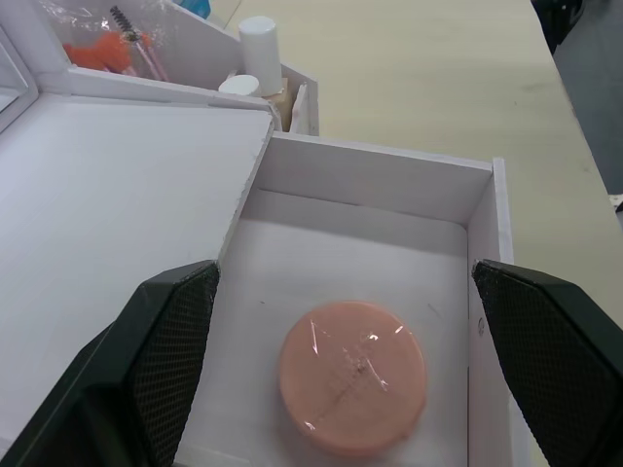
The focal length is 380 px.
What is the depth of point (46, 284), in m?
0.132
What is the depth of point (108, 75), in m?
0.193
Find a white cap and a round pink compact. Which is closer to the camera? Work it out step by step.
White cap: pixel (243, 85), depth ≈ 21.0 cm
Round pink compact: pixel (351, 365), depth ≈ 13.7 cm
Depths: 13.7 < 21.0
Answer: round pink compact
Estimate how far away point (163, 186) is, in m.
0.159
